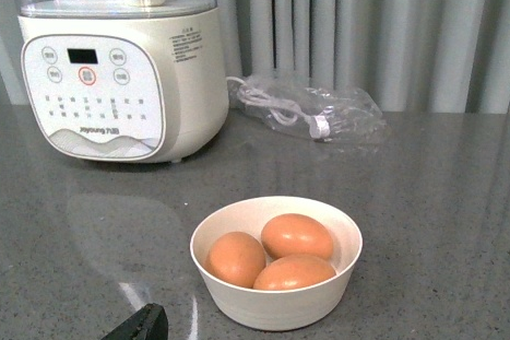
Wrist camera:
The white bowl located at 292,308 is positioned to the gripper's left.
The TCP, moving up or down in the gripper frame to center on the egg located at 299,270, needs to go 10 cm down.
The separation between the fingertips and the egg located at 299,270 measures 18 cm.
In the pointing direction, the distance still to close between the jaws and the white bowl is 13 cm.
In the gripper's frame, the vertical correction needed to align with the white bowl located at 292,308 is 11 cm down.
